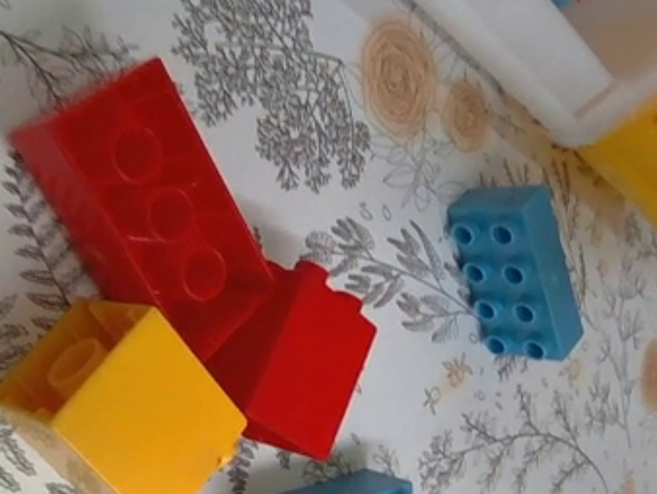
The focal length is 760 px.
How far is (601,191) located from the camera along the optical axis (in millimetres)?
376

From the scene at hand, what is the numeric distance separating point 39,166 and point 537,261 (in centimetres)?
17.4

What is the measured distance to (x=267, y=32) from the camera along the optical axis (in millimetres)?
218

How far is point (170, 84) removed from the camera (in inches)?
6.56

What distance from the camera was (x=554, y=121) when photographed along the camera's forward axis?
0.281m

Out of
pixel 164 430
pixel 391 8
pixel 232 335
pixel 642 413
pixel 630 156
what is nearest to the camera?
pixel 164 430

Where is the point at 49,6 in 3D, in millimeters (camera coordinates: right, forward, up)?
(-64, 170, 55)

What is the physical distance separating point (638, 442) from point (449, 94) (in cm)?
23.7

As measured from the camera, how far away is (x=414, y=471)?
0.270 meters

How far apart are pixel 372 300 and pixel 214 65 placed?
0.094 metres

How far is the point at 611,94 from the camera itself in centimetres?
27.9

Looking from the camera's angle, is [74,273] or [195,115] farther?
[195,115]

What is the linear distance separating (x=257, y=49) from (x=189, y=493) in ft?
0.400

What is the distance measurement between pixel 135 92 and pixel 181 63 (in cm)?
3.9

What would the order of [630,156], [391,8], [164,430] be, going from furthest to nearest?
[630,156] → [391,8] → [164,430]

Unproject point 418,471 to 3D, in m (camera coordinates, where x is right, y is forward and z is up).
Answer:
(0.032, 0.271, -0.080)

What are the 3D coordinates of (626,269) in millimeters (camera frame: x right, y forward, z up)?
(154, 399, -11)

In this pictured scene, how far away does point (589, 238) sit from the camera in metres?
0.367

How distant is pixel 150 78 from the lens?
163 millimetres

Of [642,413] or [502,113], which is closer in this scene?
[502,113]

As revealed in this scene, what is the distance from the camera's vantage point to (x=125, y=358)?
0.150 m

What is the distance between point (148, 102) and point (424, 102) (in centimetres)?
13.3

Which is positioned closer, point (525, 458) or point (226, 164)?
point (226, 164)
